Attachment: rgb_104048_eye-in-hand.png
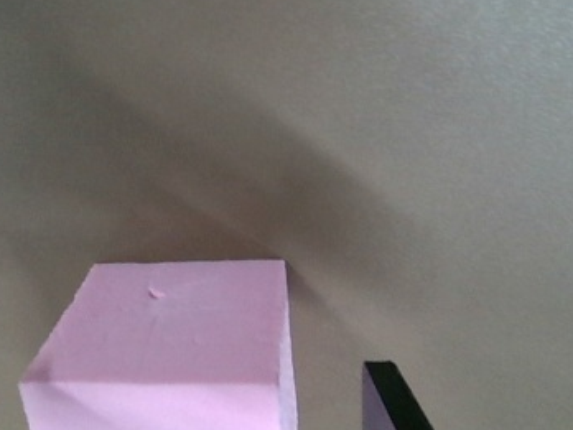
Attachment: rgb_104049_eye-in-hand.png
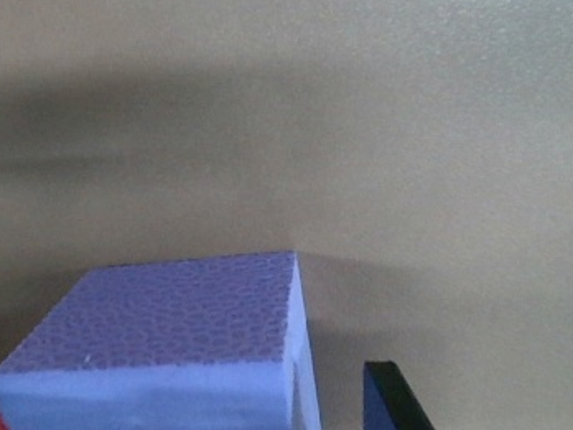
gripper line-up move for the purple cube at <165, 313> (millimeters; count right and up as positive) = -1, 22
